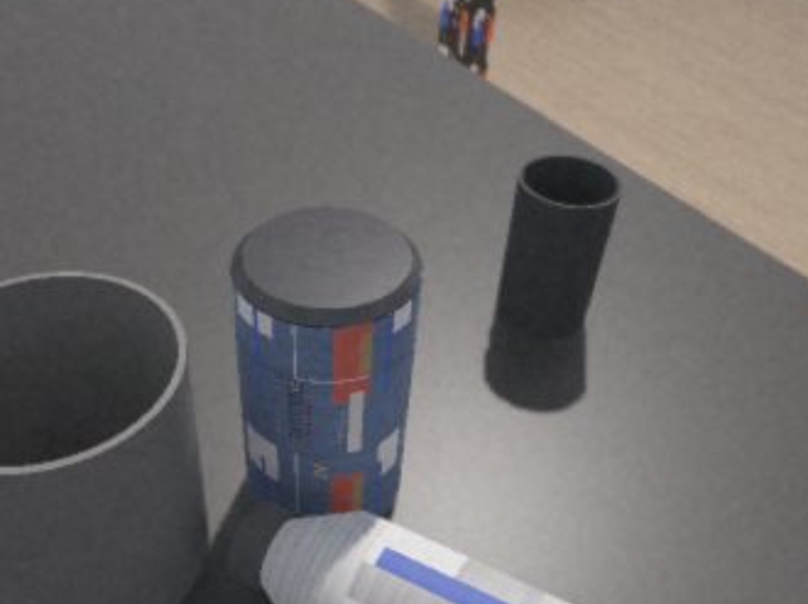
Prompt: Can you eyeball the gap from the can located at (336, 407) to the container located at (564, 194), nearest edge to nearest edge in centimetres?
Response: ~10.7 cm

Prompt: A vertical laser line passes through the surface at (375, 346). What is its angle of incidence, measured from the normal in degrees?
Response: ~90 deg

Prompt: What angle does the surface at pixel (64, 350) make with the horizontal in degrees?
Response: ~90 deg

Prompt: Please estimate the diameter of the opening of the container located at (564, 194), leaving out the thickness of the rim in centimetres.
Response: ~4.5 cm

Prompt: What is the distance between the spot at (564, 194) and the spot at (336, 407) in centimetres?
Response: ~21.0 cm

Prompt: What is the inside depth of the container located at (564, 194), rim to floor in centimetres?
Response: ~7.4 cm

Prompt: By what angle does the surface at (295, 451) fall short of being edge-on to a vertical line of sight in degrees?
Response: ~0 deg

